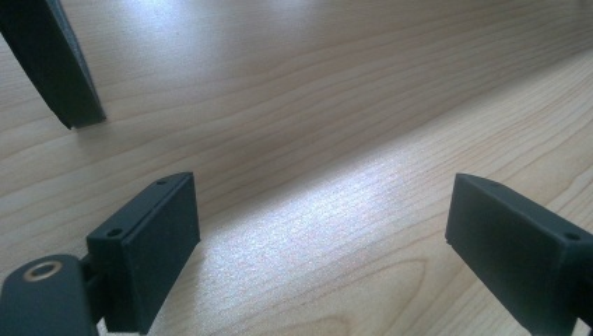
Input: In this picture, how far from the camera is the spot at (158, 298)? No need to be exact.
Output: 69 mm from the camera.
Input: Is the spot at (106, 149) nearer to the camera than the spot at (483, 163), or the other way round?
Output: The spot at (106, 149) is closer to the camera.
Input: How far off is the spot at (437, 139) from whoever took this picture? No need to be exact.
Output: Roughly 158 mm.
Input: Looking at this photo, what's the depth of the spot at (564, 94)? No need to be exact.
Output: That's 201 mm.
